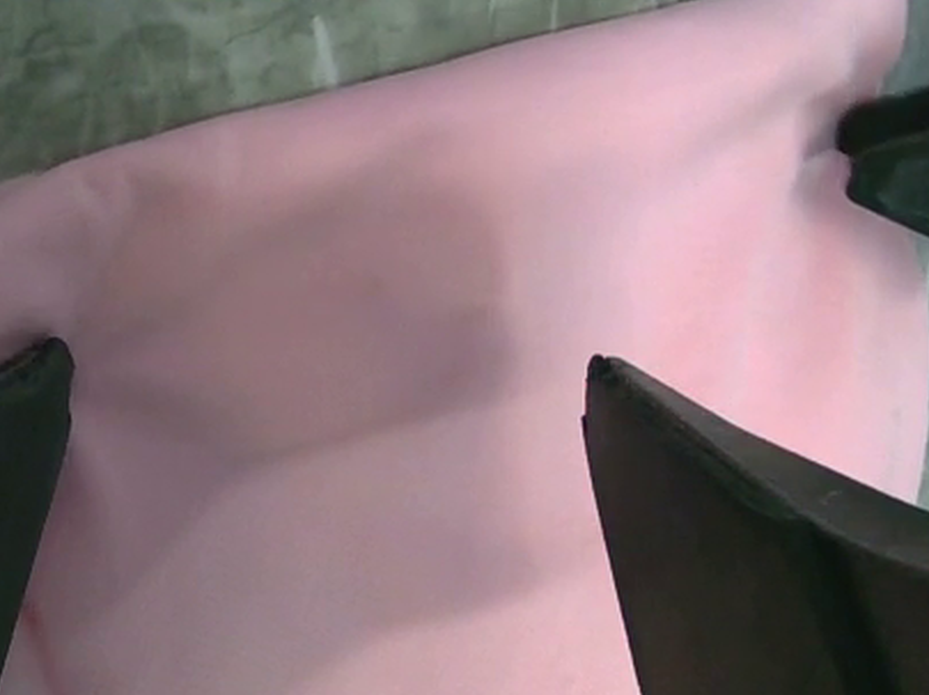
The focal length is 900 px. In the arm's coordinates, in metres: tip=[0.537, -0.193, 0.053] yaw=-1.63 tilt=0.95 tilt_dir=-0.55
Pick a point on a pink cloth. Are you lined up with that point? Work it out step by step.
Pink cloth: at (324, 581)
Spot straight below the gripper: (256, 348)
Offset right in the image ≈ 0.019 m
Offset up in the image ≈ -0.052 m
Image right, in the arm's axes = (cos(yaw), sin(yaw)) = (cos(-1.63), sin(-1.63)) = (-0.059, -0.998)
Image up, in the arm's axes = (-sin(yaw), cos(yaw)) = (0.998, -0.059)
Move = offset right · image right + offset up · image up = 0.019 · (-0.059, -0.998) + (-0.052) · (0.998, -0.059) = (-0.053, -0.016) m
New position = tip + move = (0.537, -0.193) + (-0.053, -0.016) = (0.484, -0.209) m
Length of the move = √((-0.053)² + (-0.016)²) = 0.055 m
Lined up (within 0.02 m)? 0.055 ≥ 0.02, so no
